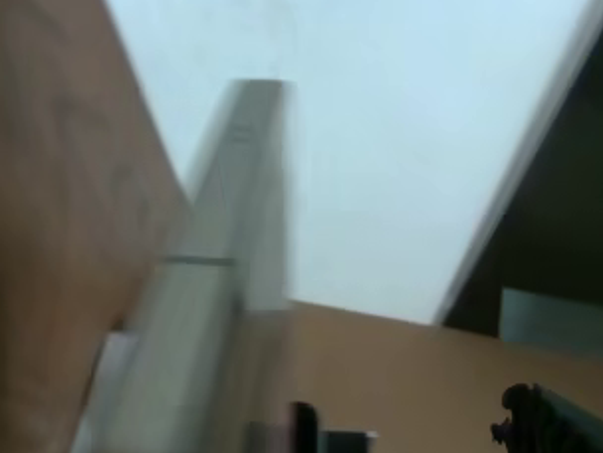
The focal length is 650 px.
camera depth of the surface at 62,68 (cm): 46.5
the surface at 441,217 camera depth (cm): 75.5
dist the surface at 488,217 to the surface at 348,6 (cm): 34.5
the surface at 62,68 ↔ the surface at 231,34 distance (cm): 14.1
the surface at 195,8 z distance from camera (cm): 50.2
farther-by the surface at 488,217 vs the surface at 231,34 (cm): 21.2
